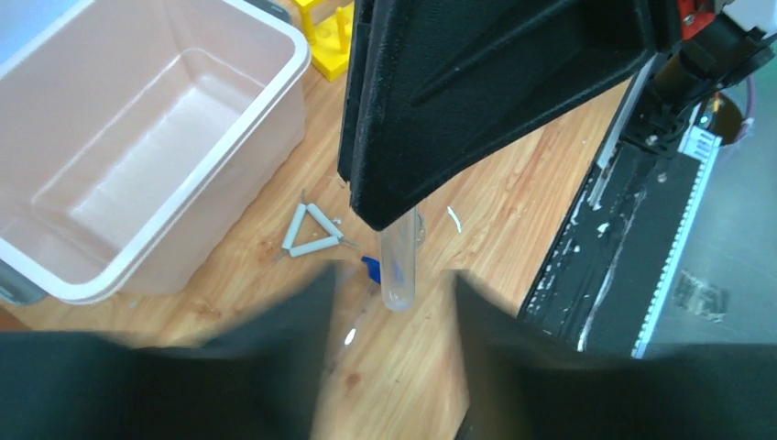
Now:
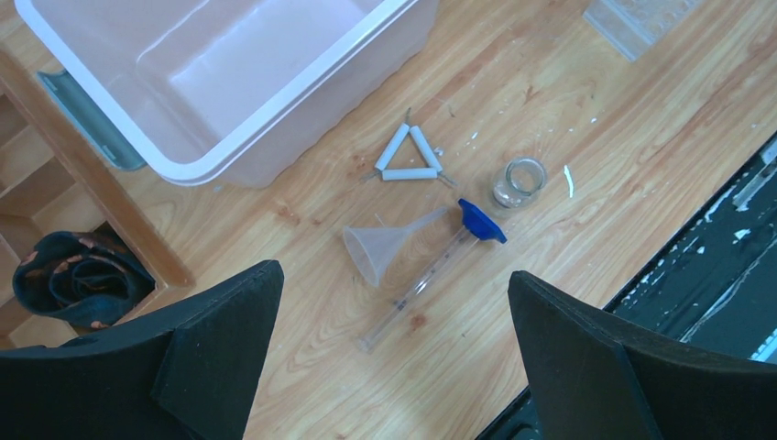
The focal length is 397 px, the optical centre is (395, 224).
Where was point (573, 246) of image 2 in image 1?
[472, 273]
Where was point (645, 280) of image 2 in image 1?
[540, 286]
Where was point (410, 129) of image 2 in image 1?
[306, 207]
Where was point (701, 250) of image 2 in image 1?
[577, 249]
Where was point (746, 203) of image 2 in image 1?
[598, 202]
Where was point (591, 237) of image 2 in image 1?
[486, 262]
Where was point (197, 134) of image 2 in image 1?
[102, 256]
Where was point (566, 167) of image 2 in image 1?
[449, 208]
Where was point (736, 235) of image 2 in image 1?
[599, 229]
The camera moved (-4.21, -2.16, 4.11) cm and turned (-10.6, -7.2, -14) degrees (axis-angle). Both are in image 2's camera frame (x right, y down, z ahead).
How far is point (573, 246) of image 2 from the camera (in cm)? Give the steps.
In image 1: (472, 273)
Lens distortion: small
With the camera's turn undone = (472, 273) rotated by (10.6, 7.2, 14) degrees = (518, 224)
Shift in x = 518 - 573 = -55 px
Pixels from centre = 518 - 395 = 123 px
Depth = (focal length * move right - pixels from centre * move ahead) / shift = (397 * (-4.21) - 123 * 4.11) / (-55) = (-1671.37 - 505.53) / (-55) = -2176.9 / (-55) = 39.6 cm
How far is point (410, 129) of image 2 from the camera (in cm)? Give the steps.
In image 1: (306, 207)
Lens distortion: small
With the camera's turn undone = (306, 207) rotated by (10.6, 7.2, 14) degrees = (371, 118)
Shift in x = 371 - 410 = -39 px
Pixels from centre = 371 - 395 = -24 px
Depth = (focal length * move right - pixels from centre * move ahead) / shift = (397 * (-4.21) - (-24) * 4.11) / (-39) = (-1671.37 - (-98.64)) / (-39) = -1572.73 / (-39) = 40.3 cm
